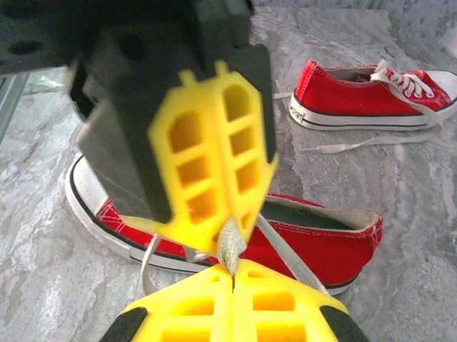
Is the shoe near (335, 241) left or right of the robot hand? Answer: right
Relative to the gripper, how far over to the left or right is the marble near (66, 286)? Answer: left: 4.9in
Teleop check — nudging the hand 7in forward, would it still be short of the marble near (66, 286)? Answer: nope
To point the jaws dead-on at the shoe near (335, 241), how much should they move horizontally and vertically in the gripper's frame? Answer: right: 2.9in, down: 2.2in
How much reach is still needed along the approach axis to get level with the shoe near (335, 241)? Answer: 3.3in
